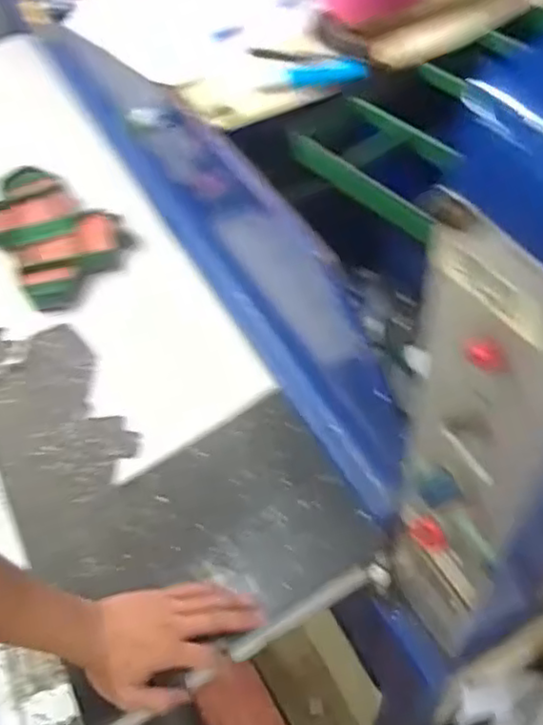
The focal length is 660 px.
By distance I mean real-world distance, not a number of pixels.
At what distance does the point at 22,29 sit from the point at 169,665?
1.429 m

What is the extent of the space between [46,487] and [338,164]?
51.2 cm

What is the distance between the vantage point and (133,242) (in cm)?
101.8

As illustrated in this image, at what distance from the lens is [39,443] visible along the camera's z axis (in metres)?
0.833

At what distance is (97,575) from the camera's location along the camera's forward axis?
0.714 m

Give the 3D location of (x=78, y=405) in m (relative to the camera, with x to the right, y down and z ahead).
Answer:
(-0.243, 0.059, 0.850)

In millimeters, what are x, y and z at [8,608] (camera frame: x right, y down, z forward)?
(-207, 196, 523)

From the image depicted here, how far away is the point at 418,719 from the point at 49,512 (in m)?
0.575

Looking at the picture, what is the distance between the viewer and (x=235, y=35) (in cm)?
71.4

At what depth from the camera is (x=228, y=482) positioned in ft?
2.478

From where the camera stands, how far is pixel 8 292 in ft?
3.366

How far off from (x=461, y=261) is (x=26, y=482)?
2.137 feet

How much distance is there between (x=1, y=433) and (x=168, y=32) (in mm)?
606

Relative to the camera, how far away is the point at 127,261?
3.374ft

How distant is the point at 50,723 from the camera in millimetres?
658

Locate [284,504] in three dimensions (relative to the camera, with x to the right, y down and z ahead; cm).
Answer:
(1.6, 16.1, 72.8)

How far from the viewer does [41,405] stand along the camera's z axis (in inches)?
34.30

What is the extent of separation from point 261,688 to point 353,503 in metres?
0.936
